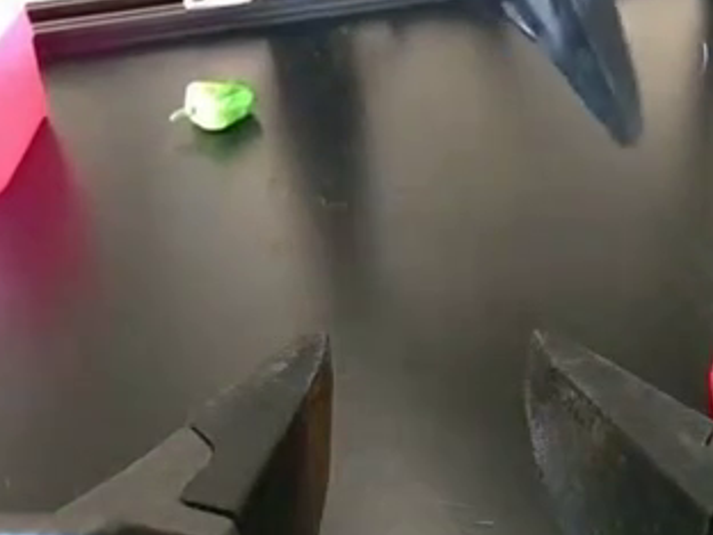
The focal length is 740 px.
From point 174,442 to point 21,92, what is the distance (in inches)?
15.70

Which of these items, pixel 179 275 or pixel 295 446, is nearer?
pixel 295 446

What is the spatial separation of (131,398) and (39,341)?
0.056 m

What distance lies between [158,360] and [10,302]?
0.083 meters

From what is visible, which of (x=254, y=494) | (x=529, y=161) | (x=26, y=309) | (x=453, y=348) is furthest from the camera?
(x=529, y=161)

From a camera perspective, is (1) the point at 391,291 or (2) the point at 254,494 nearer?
(2) the point at 254,494

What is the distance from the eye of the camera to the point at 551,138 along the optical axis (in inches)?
15.26

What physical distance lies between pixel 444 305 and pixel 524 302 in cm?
3.2

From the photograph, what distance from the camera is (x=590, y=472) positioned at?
83 mm

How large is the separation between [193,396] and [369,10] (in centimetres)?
36.3

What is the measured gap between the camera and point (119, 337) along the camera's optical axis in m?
0.298

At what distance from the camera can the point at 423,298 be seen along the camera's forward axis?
30.0 centimetres

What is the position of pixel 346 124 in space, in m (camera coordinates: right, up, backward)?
(-0.006, 0.081, -0.415)

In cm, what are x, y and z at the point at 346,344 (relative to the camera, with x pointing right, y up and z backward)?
(-0.4, -2.9, -28.4)

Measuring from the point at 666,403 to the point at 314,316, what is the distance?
0.730ft

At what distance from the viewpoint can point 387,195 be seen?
1.175 feet

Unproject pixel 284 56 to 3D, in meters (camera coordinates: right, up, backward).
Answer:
(-0.048, 0.141, -0.490)

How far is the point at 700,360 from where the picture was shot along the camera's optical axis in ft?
0.863

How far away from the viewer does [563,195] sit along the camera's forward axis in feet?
1.137

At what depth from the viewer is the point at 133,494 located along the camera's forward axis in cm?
6.2

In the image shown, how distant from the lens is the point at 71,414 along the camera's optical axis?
268mm

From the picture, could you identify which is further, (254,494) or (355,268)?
(355,268)

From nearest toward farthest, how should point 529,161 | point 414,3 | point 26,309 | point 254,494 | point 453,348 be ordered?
point 254,494, point 453,348, point 26,309, point 529,161, point 414,3
